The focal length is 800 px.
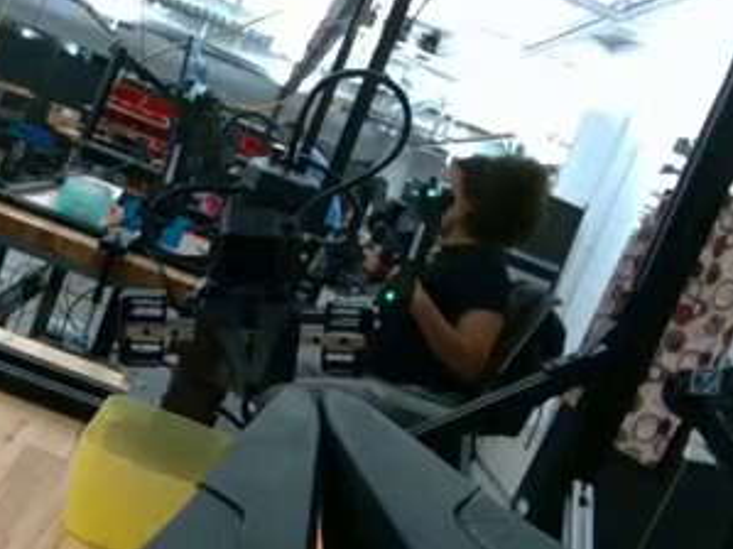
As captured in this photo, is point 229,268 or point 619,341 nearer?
point 229,268

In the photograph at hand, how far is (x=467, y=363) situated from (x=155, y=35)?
3.828 m

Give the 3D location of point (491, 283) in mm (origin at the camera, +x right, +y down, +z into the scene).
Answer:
(294, 21, 1999)

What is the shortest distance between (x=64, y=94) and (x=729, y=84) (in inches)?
191.41

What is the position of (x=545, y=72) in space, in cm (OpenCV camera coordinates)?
(107.2, -124.2, 511.0)

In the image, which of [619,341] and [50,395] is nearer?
[50,395]

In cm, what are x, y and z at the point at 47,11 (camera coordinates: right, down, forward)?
(-207.0, -171.9, 494.1)

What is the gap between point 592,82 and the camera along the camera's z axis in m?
5.151

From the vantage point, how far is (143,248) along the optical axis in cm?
188.0

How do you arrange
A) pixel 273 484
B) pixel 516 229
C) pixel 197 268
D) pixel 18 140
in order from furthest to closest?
pixel 18 140, pixel 516 229, pixel 197 268, pixel 273 484

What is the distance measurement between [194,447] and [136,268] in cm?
123.3

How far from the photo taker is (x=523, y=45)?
5037 millimetres

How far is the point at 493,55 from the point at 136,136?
2573mm

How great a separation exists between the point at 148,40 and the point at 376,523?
209.38 inches

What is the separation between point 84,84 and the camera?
4.952m

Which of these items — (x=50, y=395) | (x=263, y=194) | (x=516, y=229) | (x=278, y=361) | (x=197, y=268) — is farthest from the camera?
(x=516, y=229)

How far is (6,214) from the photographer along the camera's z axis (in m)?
1.711

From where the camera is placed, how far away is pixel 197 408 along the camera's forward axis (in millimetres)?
709

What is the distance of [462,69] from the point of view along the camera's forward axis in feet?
16.623

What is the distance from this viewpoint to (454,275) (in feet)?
6.567

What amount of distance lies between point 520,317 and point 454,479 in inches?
77.28

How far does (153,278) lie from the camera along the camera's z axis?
1768 millimetres

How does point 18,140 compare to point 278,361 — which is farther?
point 18,140
